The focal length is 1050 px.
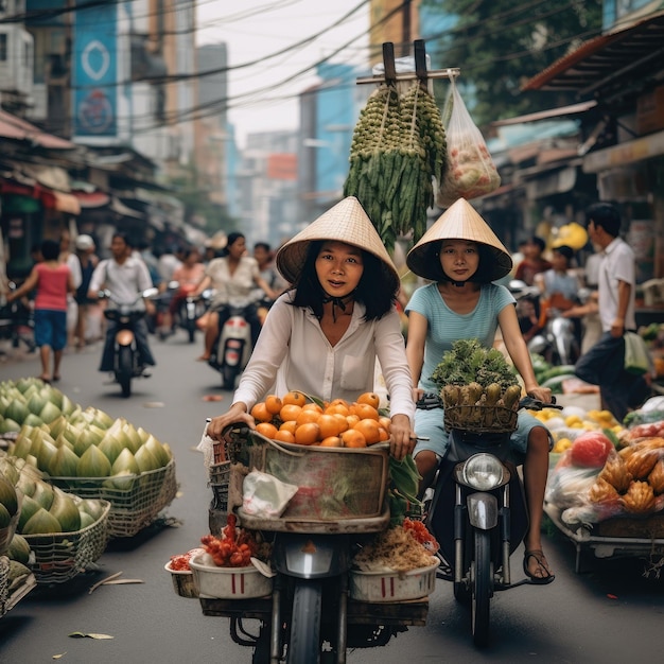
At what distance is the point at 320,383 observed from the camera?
440cm

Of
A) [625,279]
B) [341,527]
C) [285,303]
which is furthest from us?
[625,279]

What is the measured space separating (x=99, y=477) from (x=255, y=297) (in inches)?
292

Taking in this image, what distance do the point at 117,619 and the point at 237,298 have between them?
8537 mm

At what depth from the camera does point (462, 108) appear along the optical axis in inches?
279

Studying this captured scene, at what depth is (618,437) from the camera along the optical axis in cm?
718

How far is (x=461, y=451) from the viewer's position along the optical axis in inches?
189

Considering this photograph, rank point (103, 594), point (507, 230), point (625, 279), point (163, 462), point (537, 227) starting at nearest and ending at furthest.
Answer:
point (103, 594)
point (163, 462)
point (625, 279)
point (537, 227)
point (507, 230)

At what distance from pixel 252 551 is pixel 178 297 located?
20.5 metres

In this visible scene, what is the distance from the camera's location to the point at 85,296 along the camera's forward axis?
19.4m

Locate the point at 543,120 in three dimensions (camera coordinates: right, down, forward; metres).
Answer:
(3.35, -3.35, 16.56)

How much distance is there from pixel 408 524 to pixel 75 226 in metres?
28.1

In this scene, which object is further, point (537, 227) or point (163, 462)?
point (537, 227)

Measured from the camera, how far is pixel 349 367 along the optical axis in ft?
14.3

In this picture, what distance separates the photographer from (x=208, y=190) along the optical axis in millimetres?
63688

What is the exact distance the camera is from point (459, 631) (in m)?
4.89

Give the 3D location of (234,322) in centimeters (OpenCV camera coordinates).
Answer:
(-122, -11, 1316)

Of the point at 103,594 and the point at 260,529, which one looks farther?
the point at 103,594

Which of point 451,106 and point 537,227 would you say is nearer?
point 451,106

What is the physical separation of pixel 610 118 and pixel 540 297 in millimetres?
2594

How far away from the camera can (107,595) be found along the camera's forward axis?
5.38 metres

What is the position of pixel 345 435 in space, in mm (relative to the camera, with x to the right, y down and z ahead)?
(45, 354, 3588)

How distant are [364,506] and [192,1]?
17.4 metres
